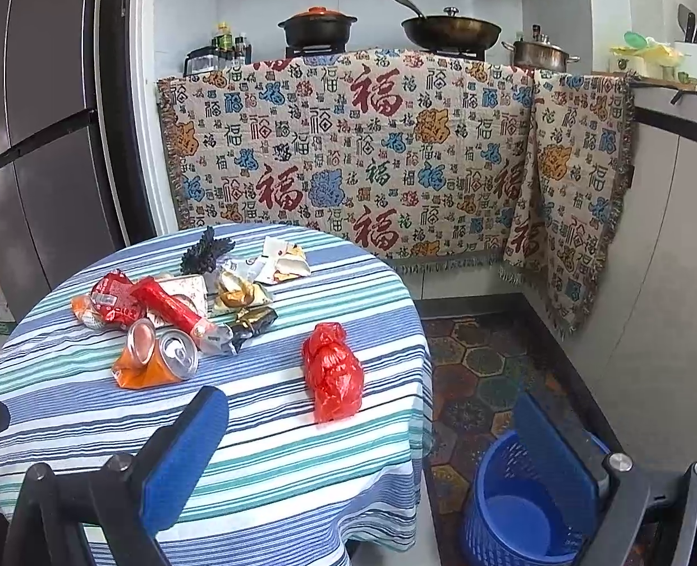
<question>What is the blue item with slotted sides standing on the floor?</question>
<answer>A plastic basket</answer>
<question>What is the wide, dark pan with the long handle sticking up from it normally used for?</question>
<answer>It is normally used for cooking food on a stove.</answer>
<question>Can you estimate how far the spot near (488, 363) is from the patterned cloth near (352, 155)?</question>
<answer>694 millimeters</answer>
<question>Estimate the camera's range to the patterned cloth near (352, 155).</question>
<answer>798 millimeters</answer>
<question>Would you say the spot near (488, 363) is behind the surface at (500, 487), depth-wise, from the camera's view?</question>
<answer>yes</answer>
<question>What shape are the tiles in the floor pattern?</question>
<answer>Hexagonal</answer>
